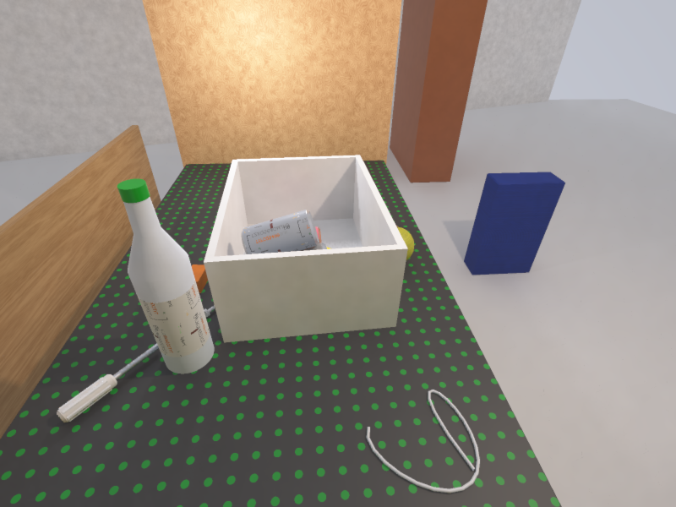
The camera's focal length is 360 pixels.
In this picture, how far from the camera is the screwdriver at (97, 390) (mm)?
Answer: approximately 513 mm
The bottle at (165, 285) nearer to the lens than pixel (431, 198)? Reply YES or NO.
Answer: YES
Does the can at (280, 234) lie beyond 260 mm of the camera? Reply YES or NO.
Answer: YES
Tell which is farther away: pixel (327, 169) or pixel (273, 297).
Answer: pixel (327, 169)
